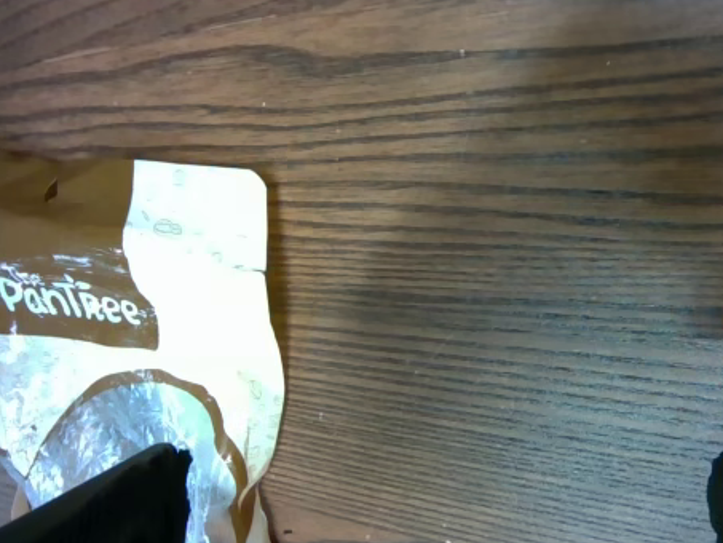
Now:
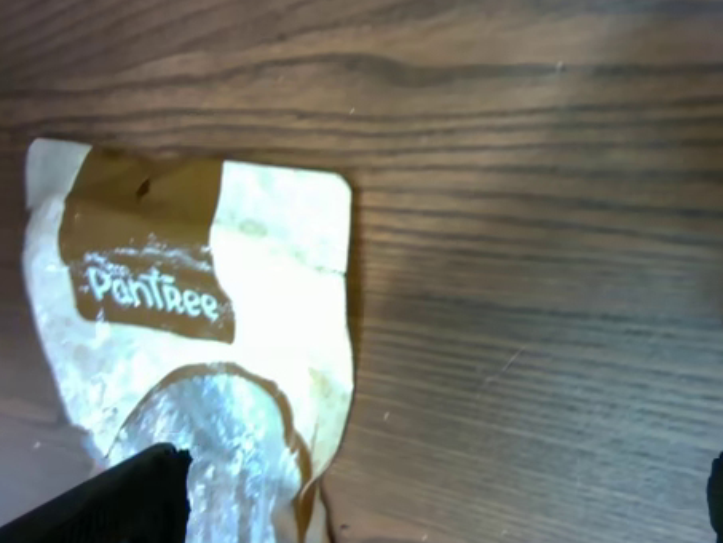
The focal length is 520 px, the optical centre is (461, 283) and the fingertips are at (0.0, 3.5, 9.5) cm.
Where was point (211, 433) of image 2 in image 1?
[140, 444]
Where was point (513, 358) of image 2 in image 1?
[439, 349]
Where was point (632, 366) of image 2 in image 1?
[555, 350]
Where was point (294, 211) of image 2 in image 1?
[209, 209]
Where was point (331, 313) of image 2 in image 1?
[254, 314]
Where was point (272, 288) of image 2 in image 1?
[191, 289]
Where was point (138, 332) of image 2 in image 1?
[55, 343]
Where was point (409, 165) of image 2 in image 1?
[324, 157]
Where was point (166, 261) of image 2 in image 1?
[79, 266]
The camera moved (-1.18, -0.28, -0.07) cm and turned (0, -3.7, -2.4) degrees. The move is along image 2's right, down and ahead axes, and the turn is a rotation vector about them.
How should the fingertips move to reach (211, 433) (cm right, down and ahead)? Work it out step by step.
Same point in image 1: (140, 444)
Lens distortion: small
Without the rotation = (140, 444) rotated by (0, 3.7, 2.4) degrees = (179, 426)
Parallax in x = 179 − 211 = -32 px
Pixels from centre = 179 − 461 = -282 px
Depth = (focal length × move right − pixels from centre × move ahead) ÷ parallax = (520 × (-1.18) − (-282) × (-0.07)) ÷ (-32) = (-613.6 − 19.74) ÷ (-32) = -633.34 ÷ (-32) = 19.8 cm
Right of the camera = (x − centre x) × depth ÷ focal length = (211 − 461) × 19.8 ÷ 520 = -9.5 cm
Down from the camera = (y − centre y) × depth ÷ focal length = (433 − 283) × 19.8 ÷ 520 = 5.7 cm
From the fingertips = (right, down, depth) − fingertips = (-9.5, 5.7, 19.8) − (0.0, 3.5, 9.5) = (-9.5, 2.2, 10.3) cm
Between the fingers? no
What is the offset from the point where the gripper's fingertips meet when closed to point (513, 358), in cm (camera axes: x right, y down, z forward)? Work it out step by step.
Same point in image 1: (439, 349)
Lens distortion: small
Without the rotation = (439, 349) rotated by (0, 3.7, 2.4) degrees = (470, 349)
Parallax in x = 470 − 513 = -43 px
Pixels from centre = 470 − 461 = 9 px
Depth = (focal length × move right − pixels from centre × move ahead) ÷ parallax = (520 × (-1.18) − 9 × (-0.07)) ÷ (-43) = (-613.6 − (-0.63)) ÷ (-43) = -612.97 ÷ (-43) = 14.3 cm
Right of the camera = (x − centre x) × depth ÷ focal length = (513 − 461) × 14.3 ÷ 520 = 1.4 cm
Down from the camera = (y − centre y) × depth ÷ focal length = (358 − 283) × 14.3 ÷ 520 = 2.1 cm
From the fingertips = (right, down, depth) − fingertips = (1.4, 2.1, 14.3) − (0.0, 3.5, 9.5) = (1.4, -1.4, 4.8) cm
Between the fingers? no
